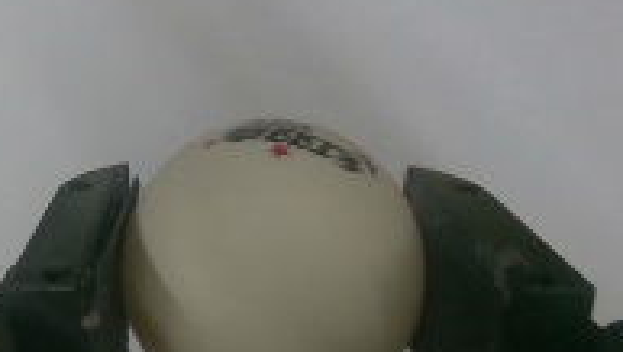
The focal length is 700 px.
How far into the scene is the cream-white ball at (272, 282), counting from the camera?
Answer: approximately 7.3 centimetres
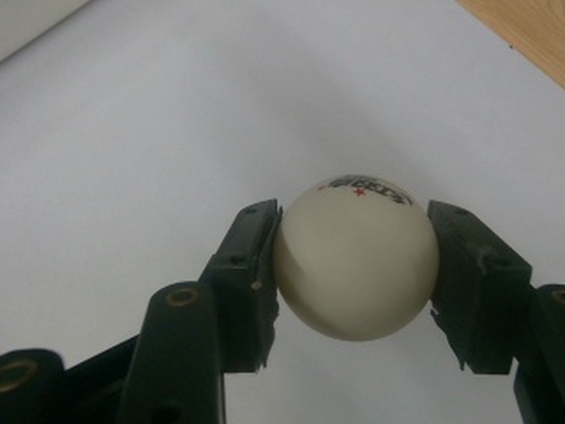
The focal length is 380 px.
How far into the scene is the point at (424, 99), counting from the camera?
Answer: approximately 24.8 centimetres
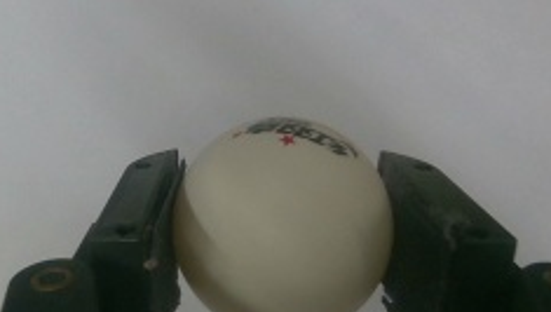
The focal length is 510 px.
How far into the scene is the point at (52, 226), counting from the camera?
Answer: approximately 20.4 centimetres
